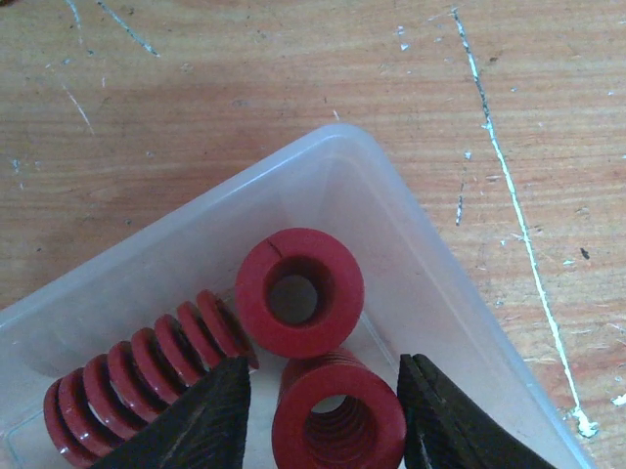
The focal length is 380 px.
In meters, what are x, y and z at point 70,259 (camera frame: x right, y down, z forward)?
(-0.090, 0.007, 0.137)

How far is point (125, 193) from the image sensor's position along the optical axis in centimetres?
14.2

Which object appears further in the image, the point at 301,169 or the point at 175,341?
the point at 301,169

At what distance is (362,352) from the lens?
138 mm

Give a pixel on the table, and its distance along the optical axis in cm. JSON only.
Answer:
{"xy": [547, 117], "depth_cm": 15.9}

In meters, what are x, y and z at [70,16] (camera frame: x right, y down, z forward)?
(-0.101, -0.090, 0.153)

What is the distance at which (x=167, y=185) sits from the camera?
0.472ft

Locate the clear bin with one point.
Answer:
(397,229)

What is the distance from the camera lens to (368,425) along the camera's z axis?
0.289 ft

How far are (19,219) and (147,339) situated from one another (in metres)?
0.08

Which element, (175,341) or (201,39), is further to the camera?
(201,39)

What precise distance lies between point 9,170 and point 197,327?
0.10 m

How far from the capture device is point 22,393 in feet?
0.42

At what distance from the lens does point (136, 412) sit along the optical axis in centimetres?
10.1

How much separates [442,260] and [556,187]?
0.06m

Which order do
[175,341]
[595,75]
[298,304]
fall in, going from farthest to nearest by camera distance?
[595,75] > [298,304] > [175,341]

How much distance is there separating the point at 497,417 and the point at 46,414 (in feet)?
0.47

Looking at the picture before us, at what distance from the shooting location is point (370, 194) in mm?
149

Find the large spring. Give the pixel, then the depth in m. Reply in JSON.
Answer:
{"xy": [338, 422], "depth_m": 0.104}

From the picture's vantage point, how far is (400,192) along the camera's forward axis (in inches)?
5.89
